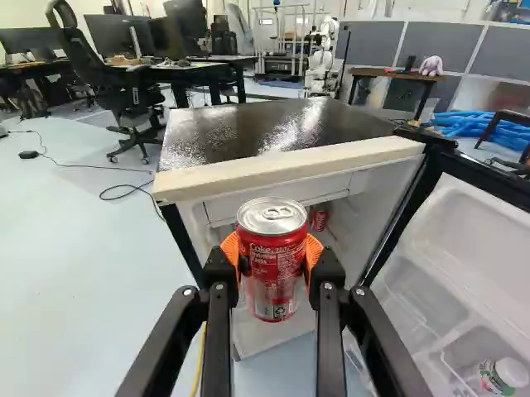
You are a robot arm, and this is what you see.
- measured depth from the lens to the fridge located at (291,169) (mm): 277
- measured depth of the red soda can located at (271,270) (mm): 153
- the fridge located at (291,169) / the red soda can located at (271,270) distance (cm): 16.3
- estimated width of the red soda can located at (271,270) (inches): 1.7
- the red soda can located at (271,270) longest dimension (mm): 113
